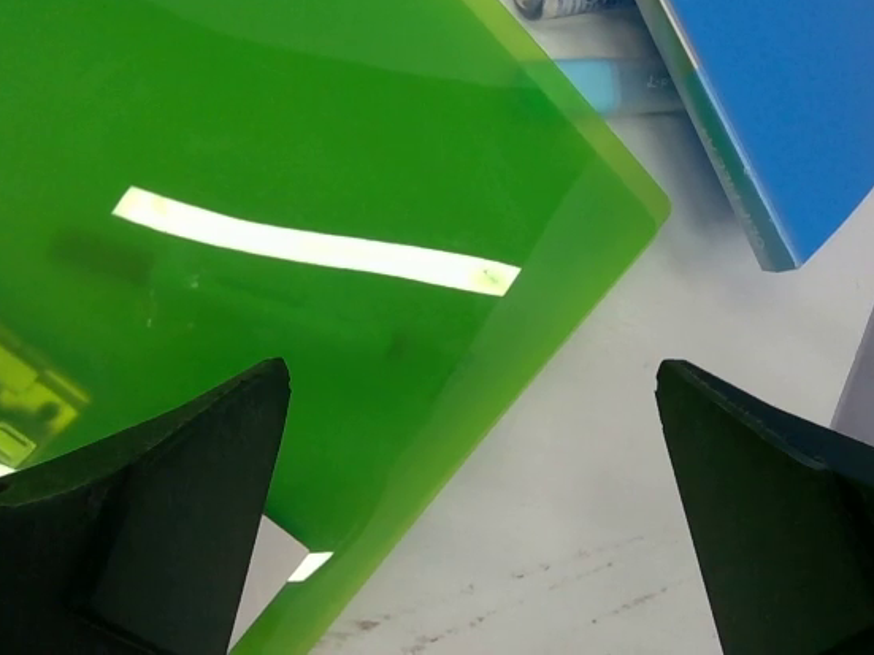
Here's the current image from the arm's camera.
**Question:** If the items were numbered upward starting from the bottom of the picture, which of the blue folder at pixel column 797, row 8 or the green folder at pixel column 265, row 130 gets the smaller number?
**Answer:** The green folder.

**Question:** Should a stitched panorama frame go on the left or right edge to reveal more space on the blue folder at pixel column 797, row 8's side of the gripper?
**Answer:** Right.

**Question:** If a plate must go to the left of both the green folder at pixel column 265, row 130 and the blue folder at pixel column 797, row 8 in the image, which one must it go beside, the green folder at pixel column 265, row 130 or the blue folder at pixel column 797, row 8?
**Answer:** The green folder.

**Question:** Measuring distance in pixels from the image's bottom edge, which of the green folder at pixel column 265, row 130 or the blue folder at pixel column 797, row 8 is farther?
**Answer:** The blue folder.

